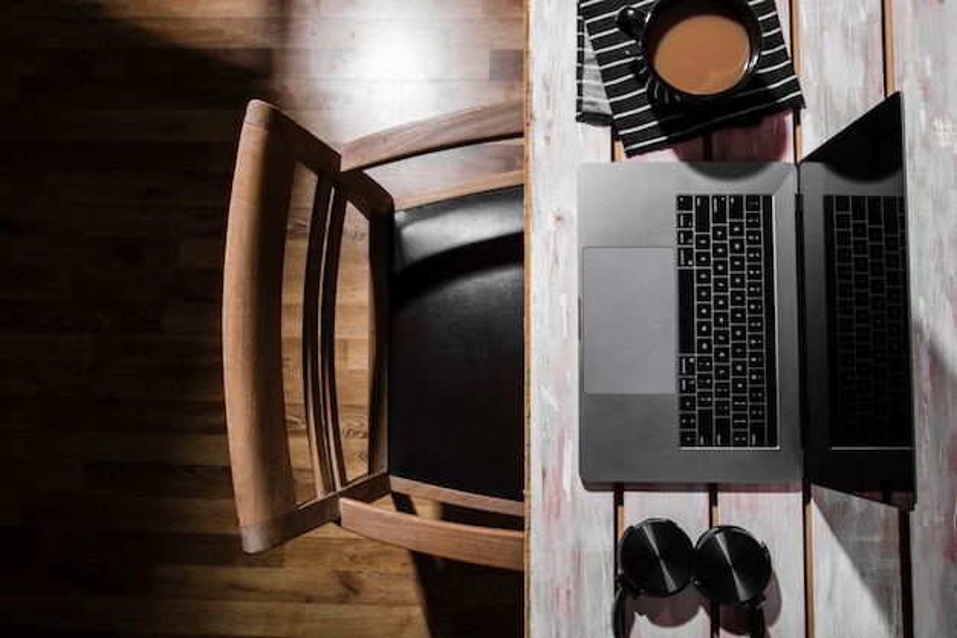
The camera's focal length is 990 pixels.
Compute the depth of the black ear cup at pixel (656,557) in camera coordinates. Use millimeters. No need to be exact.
1018mm from the camera.
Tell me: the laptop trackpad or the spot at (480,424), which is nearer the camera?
The laptop trackpad is closest.
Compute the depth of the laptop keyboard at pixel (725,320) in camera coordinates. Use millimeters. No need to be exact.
About 1048mm.
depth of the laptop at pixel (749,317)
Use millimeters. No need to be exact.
I'd estimate 1047mm.
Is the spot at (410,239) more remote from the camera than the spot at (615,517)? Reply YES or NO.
YES.
